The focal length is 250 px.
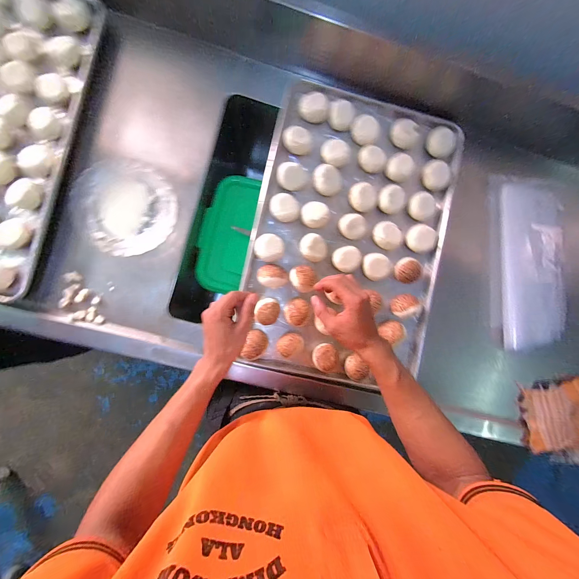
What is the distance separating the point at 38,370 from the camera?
1.355m

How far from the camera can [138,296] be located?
512 millimetres

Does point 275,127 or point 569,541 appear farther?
point 275,127

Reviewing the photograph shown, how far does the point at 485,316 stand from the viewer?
578 millimetres

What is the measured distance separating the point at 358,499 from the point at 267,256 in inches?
15.36

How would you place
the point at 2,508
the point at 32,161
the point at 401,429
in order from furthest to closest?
the point at 2,508, the point at 32,161, the point at 401,429

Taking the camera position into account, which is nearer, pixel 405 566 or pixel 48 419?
pixel 405 566

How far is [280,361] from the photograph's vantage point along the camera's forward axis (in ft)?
1.678

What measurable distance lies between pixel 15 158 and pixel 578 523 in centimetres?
134.8

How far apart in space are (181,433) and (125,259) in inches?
14.07

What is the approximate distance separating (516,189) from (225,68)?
719 mm

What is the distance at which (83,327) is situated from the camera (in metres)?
0.492

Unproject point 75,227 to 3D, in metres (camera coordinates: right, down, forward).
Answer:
(-0.425, -0.123, 0.491)

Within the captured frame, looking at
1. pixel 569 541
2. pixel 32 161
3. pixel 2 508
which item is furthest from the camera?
pixel 2 508

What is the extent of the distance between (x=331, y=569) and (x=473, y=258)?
65.6 cm

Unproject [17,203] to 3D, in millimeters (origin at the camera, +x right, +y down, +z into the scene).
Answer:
(-519, -165, 473)

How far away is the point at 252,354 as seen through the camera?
48.0 centimetres

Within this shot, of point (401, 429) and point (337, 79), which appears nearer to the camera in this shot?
point (401, 429)

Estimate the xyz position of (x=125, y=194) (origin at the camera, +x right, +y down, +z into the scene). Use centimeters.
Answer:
(-33.0, -19.1, 49.7)

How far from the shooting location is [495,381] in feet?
2.012

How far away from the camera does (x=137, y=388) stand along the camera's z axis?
1378 millimetres

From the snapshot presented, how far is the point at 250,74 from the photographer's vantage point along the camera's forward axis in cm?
57.6

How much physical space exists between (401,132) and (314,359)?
20.17 inches
